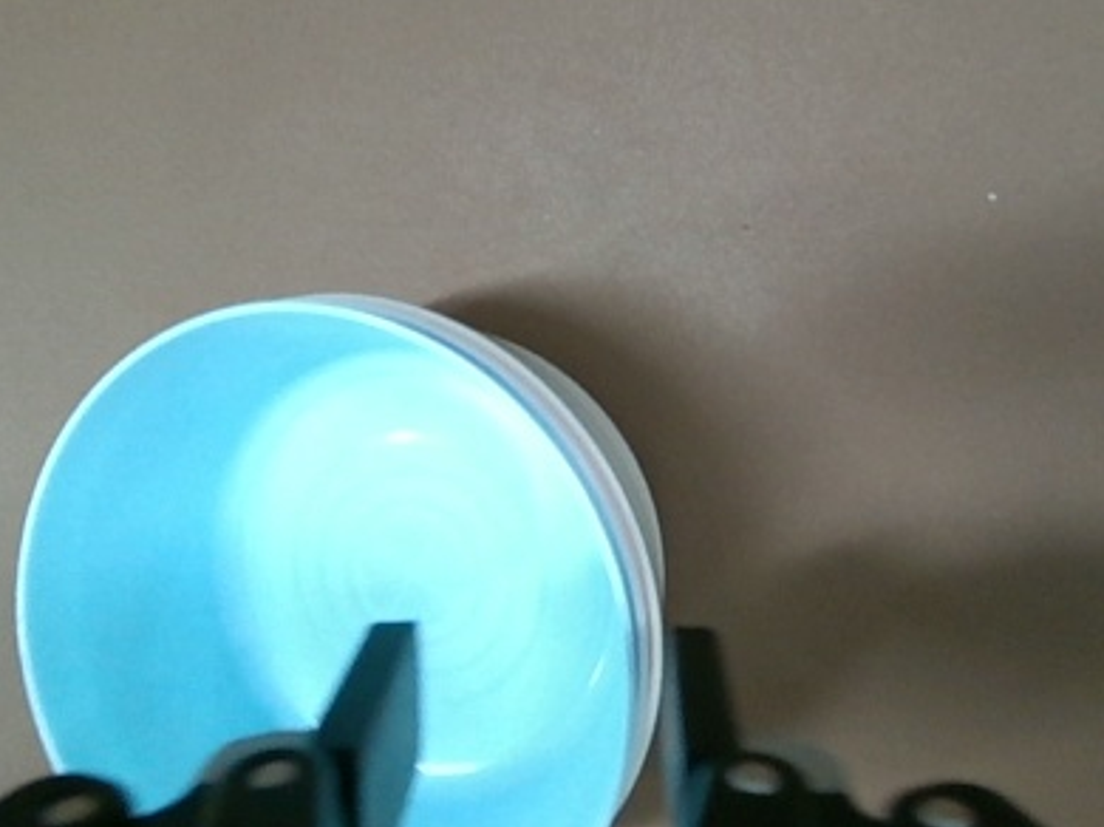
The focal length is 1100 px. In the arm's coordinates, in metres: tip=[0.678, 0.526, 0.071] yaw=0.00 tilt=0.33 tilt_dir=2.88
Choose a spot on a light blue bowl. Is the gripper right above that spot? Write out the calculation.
Light blue bowl: pixel (301, 471)
Where the gripper would land: (668, 563)
Offset right in the image ≈ -0.075 m
Offset up in the image ≈ 0.020 m
Image right, in the arm's axes = (cos(yaw), sin(yaw)) = (cos(0.00), sin(0.00)) = (1.000, 0.000)
Image up, in the arm's axes = (-sin(yaw), cos(yaw)) = (0.000, 1.000)
Move = offset right × image right + offset up × image up = -0.075 × (1.000, 0.000) + 0.020 × (0.000, 1.000) = (-0.075, 0.020) m
Goal = tip + move = (0.678, 0.526) + (-0.075, 0.020) = (0.603, 0.546) m
Length of the move = √((-0.075)² + 0.020²) = 0.078 m
Lined up (within 0.02 m)? 0.078 ≥ 0.02, so no
